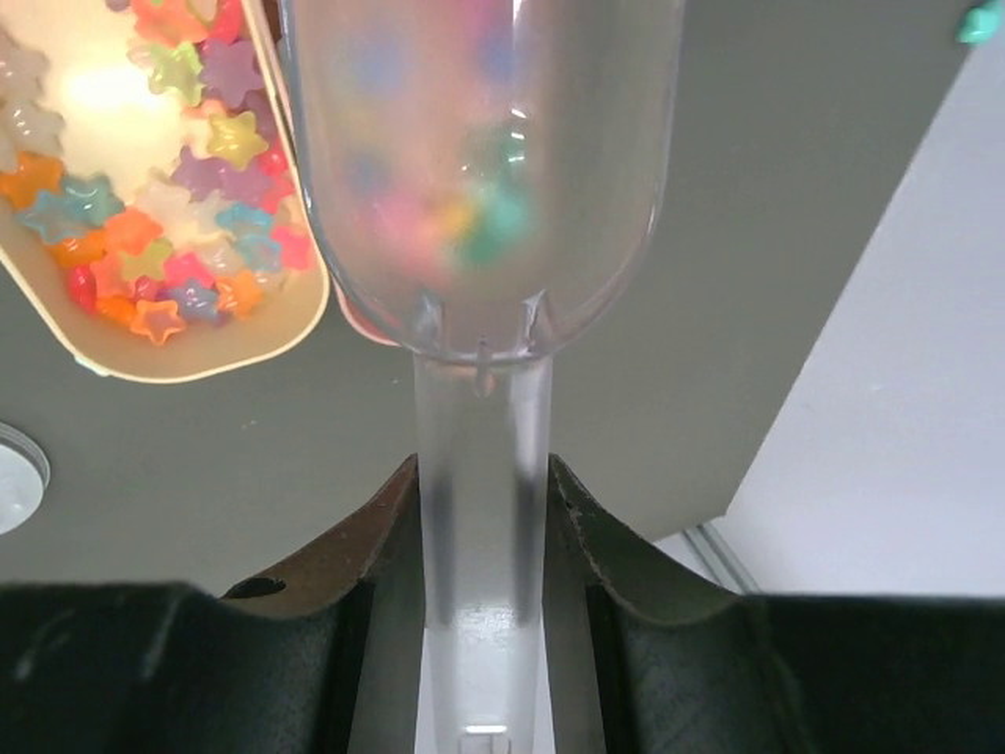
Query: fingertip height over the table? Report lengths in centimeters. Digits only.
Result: 18.0
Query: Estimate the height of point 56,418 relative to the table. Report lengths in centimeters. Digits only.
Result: 0.0
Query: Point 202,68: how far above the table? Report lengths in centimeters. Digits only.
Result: 2.3
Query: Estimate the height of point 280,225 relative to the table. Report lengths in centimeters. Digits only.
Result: 1.5
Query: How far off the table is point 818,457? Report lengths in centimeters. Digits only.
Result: 5.5
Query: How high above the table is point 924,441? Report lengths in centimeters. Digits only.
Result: 11.8
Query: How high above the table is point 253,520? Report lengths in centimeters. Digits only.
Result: 0.0
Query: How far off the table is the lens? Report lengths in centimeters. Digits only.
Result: 26.4
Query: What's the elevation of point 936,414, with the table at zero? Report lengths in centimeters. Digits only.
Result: 11.2
